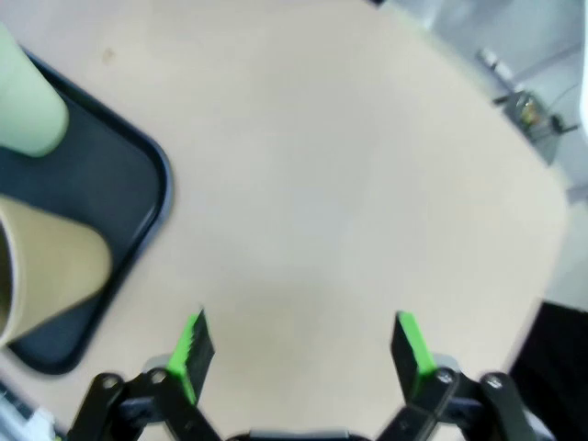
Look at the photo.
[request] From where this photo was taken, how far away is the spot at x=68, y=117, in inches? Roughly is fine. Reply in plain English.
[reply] In this image, the depth of the spot at x=68, y=117 is roughly 10 inches.
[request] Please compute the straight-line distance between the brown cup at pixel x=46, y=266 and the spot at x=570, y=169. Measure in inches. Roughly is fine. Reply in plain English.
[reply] Taking depth into account, the brown cup at pixel x=46, y=266 and the spot at x=570, y=169 are 85 inches apart.
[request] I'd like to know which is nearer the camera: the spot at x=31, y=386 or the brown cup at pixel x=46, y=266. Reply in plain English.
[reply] In the comparison between the spot at x=31, y=386 and the brown cup at pixel x=46, y=266, the closer to the camera is the brown cup at pixel x=46, y=266.
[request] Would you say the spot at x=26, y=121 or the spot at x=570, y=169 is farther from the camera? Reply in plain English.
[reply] As for the spot at x=26, y=121 and the spot at x=570, y=169, the farther away is the spot at x=570, y=169.
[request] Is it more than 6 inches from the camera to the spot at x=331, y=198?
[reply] Yes.
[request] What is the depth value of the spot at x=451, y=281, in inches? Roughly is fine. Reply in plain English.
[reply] From the lens, the spot at x=451, y=281 is about 13 inches away.
